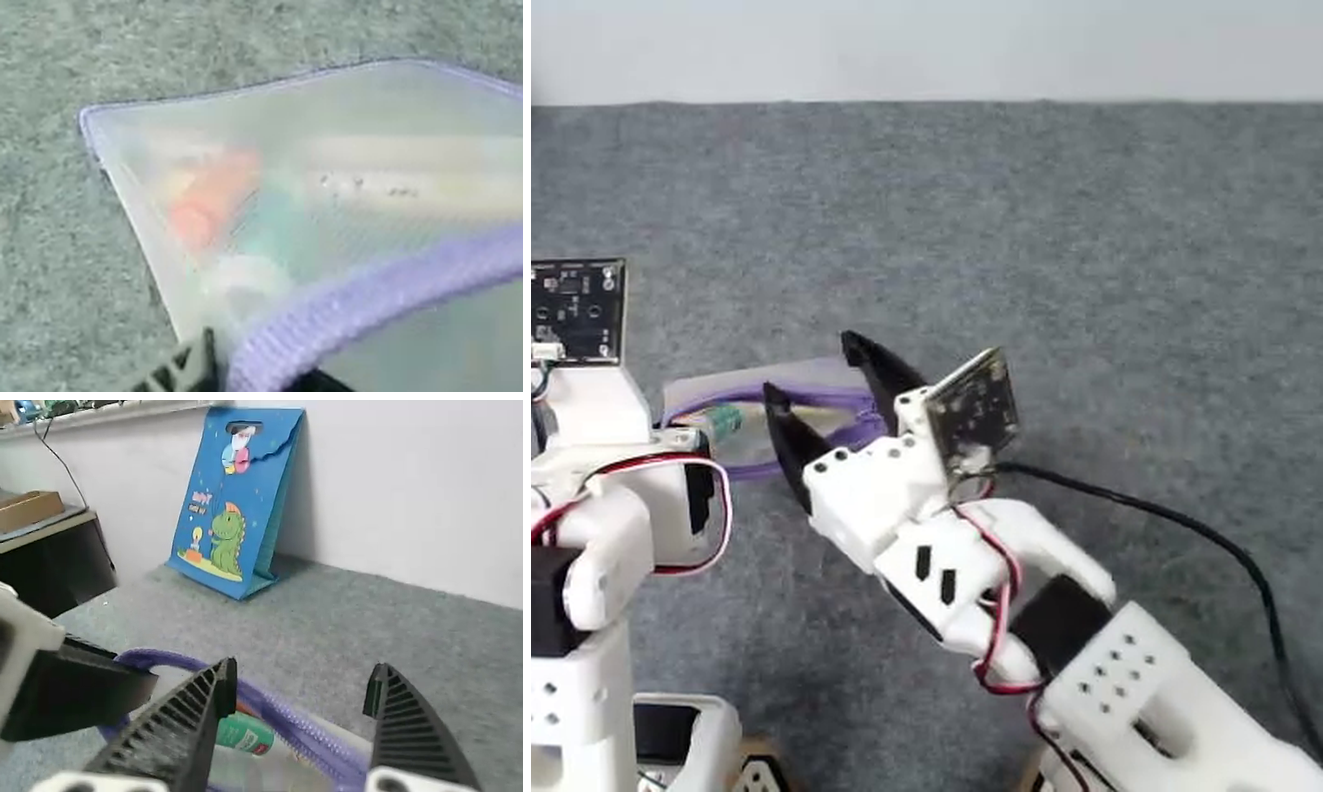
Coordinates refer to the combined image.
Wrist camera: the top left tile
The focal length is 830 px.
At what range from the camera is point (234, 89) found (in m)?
0.315

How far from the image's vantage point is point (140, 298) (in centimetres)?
29.0

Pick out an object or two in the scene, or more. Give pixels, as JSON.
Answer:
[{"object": "pouch", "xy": [437, 260]}]

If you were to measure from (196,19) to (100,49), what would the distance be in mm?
38

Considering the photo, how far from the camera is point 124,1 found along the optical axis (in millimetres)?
326

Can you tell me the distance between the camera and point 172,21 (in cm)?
32.4

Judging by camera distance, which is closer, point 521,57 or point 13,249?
point 13,249

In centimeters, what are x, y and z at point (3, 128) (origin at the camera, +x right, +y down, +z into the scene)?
(-9.5, -2.5, 30.9)

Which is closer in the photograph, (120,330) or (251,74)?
(120,330)

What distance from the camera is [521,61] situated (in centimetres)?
32.1

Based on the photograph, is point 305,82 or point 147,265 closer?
point 147,265

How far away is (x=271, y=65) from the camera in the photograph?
319mm

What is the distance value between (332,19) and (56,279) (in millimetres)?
143

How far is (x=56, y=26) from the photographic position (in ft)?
1.056

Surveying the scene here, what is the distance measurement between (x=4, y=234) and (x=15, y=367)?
4.7 cm

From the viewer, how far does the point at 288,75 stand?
0.317m

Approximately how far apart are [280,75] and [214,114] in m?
0.034

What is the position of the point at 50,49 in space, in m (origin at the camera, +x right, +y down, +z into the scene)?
(-0.079, -0.056, 0.319)
